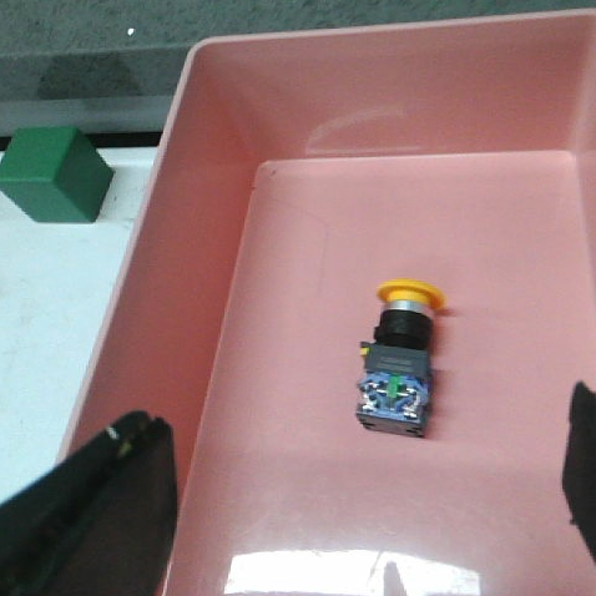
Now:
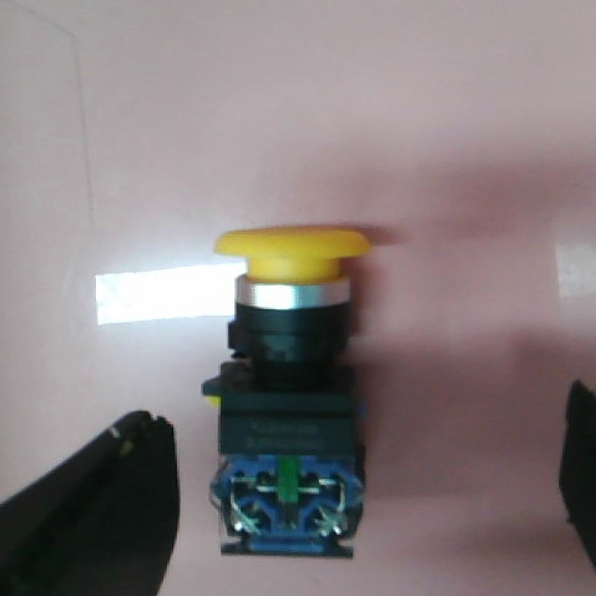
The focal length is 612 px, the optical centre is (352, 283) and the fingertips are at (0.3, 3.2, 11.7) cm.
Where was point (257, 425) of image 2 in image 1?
[383, 358]
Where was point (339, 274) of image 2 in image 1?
[431, 307]
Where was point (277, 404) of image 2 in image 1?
[393, 351]
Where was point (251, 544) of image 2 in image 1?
[370, 413]
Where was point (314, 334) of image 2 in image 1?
[415, 323]
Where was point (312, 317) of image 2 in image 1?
[415, 315]
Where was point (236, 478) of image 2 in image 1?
[368, 383]
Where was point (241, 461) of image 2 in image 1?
[372, 375]
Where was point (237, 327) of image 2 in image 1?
[379, 326]
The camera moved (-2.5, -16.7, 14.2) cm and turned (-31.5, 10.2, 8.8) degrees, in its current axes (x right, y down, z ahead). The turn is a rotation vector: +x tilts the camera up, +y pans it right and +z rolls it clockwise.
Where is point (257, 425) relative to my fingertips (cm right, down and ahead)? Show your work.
Same point in image 1: (383, 358)
Lens distortion: small
Without the rotation = (383, 358) rotated by (31.5, -10.2, -8.8) degrees = (253, 6)
Disparity in y = 6 − 425 = -419 px
Pixels from centre = 6 − 283 = -277 px
Depth = (focal length × move down − pixels from centre × move ahead) / disparity = (612 × (-16.7) − (-277) × 14.2) / (-419) = (-10220.4 − (-3933.4)) / (-419) = -6287 / (-419) = 15.0 cm
Right of the camera = (x − centre x) × depth / focal length = (257 − 352) × 15.0 / 612 = -2.3 cm
Down from the camera = (y − centre y) × depth / focal length = (425 − 283) × 15.0 / 612 = 3.5 cm
From the fingertips = (right, down, depth) − fingertips = (-2.3, 3.5, 15.0) − (0.3, 3.2, 11.7) = (-2.6, 0.3, 3.3) cm
Would the fingertips close on that exact spot? no
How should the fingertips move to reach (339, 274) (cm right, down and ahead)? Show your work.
Same point in image 1: (431, 307)
Lens distortion: small
Without the rotation = (431, 307) rotated by (31.5, -10.2, -8.8) degrees = (297, -64)
Disparity in y = -64 − 274 = -338 px
Pixels from centre = -64 − 283 = -347 px
Depth = (focal length × move down − pixels from centre × move ahead) / disparity = (612 × (-16.7) − (-347) × 14.2) / (-338) = (-10220.4 − (-4927.4)) / (-338) = -5293 / (-338) = 15.7 cm
Right of the camera = (x − centre x) × depth / focal length = (339 − 352) × 15.7 / 612 = -0.3 cm
Down from the camera = (y − centre y) × depth / focal length = (274 − 283) × 15.7 / 612 = -0.2 cm
From the fingertips = (right, down, depth) − fingertips = (-0.3, -0.2, 15.7) − (0.3, 3.2, 11.7) = (-0.6, -3.4, 4.0) cm
Would the fingertips close on that exact spot? no
